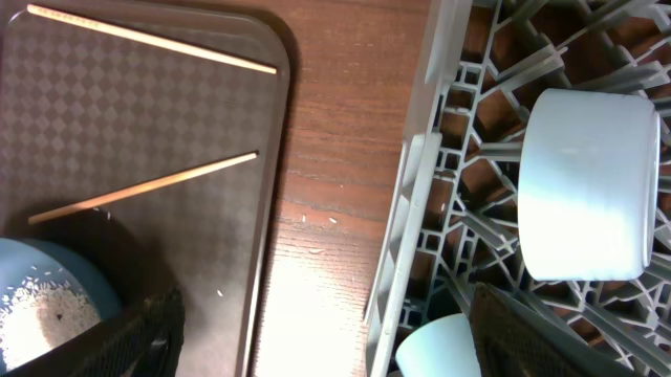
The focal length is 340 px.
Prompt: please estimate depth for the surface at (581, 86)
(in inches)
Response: 9.3 inches

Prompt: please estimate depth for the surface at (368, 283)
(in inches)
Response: 11.9 inches

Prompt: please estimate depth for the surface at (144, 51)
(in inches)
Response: 12.0 inches

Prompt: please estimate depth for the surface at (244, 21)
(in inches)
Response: 11.5 inches

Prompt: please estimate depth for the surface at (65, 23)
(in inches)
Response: 12.3 inches

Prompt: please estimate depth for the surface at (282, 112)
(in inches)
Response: 11.7 inches

